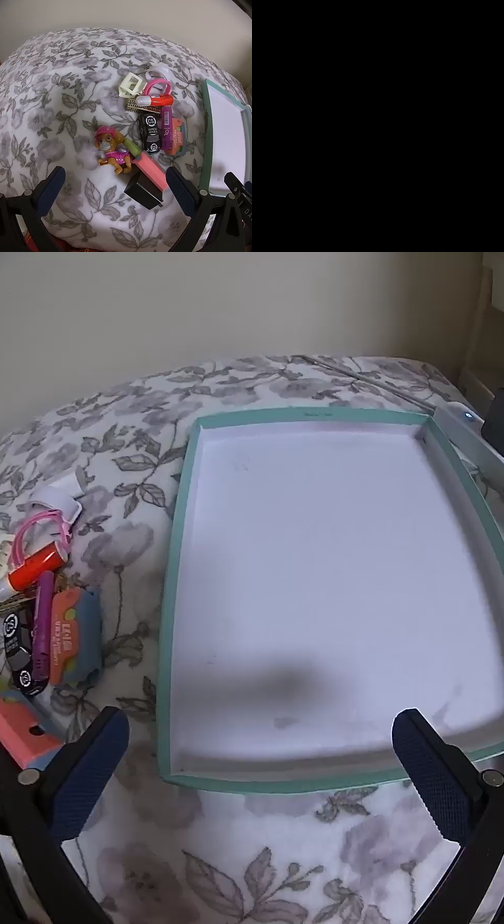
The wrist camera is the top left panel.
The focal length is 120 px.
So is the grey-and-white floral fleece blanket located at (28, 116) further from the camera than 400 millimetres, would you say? No
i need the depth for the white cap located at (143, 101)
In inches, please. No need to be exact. 8 inches
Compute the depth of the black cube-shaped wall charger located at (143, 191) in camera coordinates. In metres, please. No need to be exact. 0.14 metres
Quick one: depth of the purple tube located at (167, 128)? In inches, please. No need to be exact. 8 inches
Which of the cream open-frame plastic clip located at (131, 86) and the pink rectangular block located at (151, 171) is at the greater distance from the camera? The cream open-frame plastic clip
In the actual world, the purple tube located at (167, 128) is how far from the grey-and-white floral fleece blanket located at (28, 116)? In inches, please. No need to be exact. 11 inches
